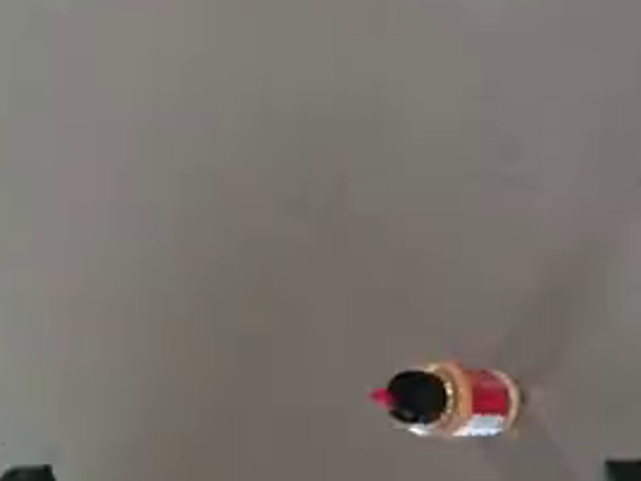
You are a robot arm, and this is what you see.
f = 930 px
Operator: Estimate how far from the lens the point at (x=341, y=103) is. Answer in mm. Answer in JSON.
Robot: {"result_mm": 557}
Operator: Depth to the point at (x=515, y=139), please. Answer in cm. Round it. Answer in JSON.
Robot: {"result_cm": 50}
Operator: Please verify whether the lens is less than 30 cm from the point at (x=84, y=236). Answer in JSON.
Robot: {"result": false}
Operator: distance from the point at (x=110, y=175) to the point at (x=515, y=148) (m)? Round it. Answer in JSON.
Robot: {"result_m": 0.29}
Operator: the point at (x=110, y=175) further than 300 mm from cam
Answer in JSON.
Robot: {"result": true}
